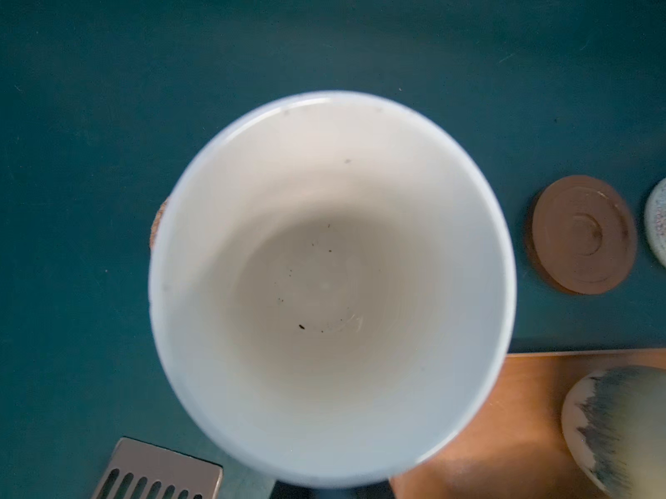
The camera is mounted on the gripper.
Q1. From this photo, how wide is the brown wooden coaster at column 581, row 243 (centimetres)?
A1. Probably around 11.1 cm.

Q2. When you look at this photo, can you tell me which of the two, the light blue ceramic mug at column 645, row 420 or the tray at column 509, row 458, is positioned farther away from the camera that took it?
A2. It would be the tray.

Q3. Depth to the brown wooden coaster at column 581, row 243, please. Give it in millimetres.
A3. I'd say 270 mm.

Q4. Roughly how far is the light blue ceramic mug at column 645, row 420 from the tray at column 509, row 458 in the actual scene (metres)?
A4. Looks like 0.102 m.

